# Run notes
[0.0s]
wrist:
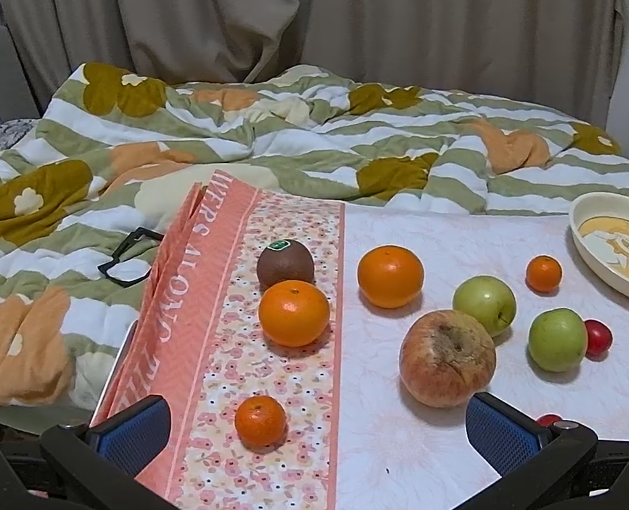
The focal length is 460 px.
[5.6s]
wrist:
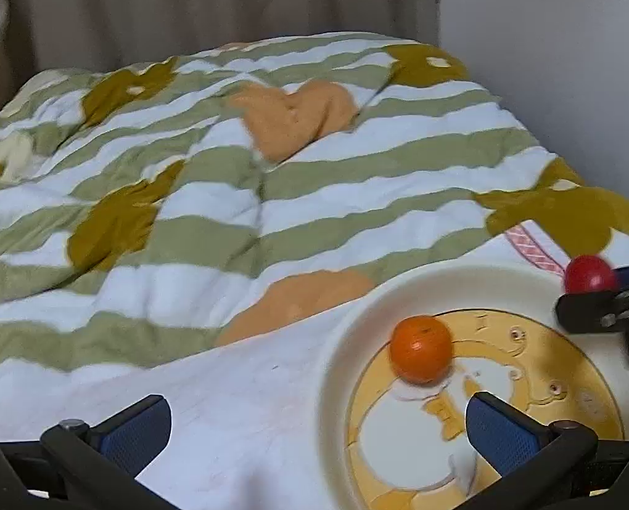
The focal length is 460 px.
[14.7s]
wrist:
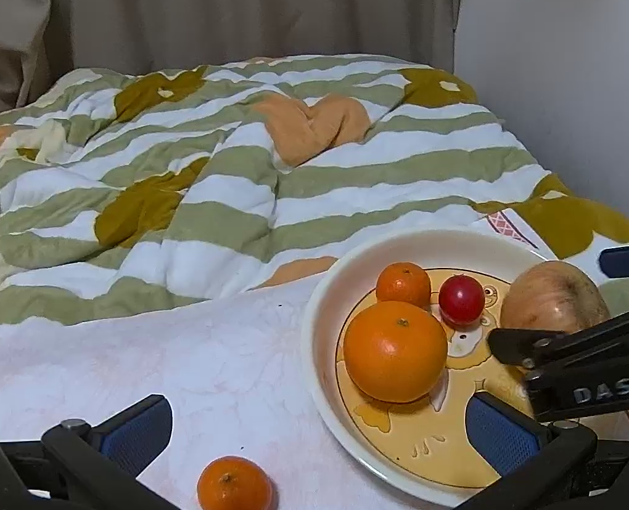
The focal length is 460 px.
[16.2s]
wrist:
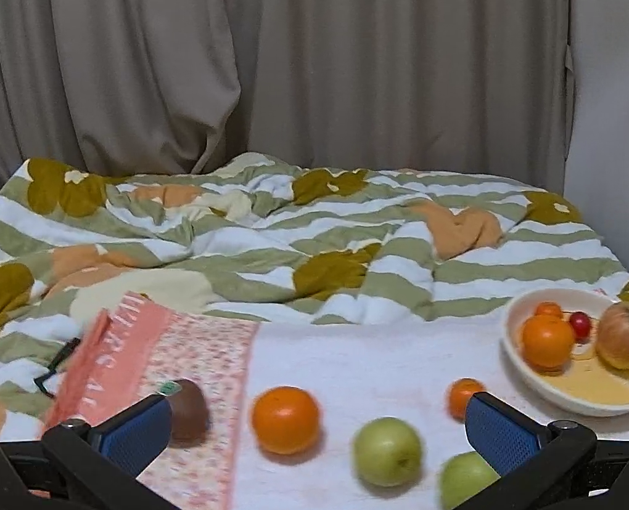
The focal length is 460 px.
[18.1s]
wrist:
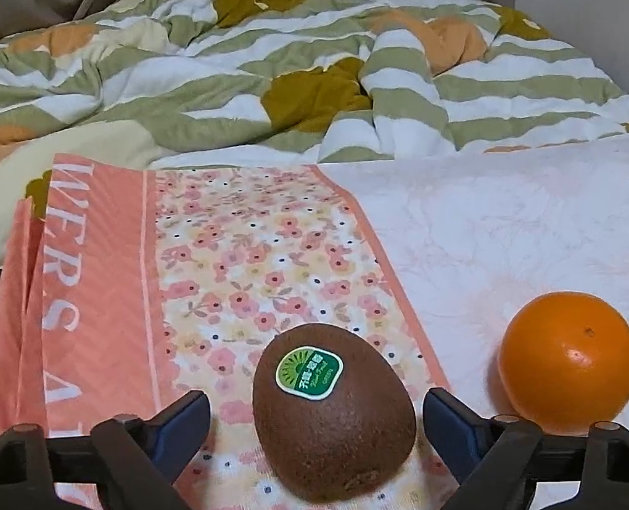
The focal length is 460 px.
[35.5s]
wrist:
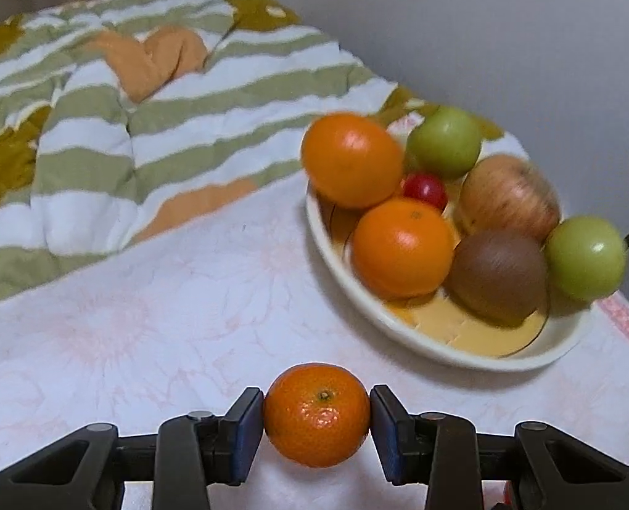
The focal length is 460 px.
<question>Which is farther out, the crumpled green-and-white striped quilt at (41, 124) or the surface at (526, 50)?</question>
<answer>the surface at (526, 50)</answer>
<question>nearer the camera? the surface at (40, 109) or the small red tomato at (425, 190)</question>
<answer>the small red tomato at (425, 190)</answer>
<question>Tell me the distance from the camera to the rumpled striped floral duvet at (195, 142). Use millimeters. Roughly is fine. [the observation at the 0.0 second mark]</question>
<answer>about 1035 millimetres</answer>
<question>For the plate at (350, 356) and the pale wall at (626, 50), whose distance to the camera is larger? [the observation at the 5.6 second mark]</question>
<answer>the pale wall</answer>
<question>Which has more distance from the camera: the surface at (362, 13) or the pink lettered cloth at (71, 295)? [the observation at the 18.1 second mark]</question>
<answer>the surface at (362, 13)</answer>
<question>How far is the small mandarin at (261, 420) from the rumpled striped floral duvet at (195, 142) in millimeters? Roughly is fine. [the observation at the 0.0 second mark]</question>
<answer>about 863 millimetres</answer>
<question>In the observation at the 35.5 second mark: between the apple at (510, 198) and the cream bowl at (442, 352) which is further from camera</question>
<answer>the apple</answer>
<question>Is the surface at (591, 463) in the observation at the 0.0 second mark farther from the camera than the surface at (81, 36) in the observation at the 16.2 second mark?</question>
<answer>no</answer>
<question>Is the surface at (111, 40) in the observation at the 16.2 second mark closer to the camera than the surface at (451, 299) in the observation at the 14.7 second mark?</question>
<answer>no</answer>
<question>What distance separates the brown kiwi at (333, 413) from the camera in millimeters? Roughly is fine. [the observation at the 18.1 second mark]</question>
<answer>about 131 millimetres</answer>
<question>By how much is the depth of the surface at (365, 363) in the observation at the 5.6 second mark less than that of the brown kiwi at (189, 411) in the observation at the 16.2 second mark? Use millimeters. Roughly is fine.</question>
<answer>117 millimetres</answer>
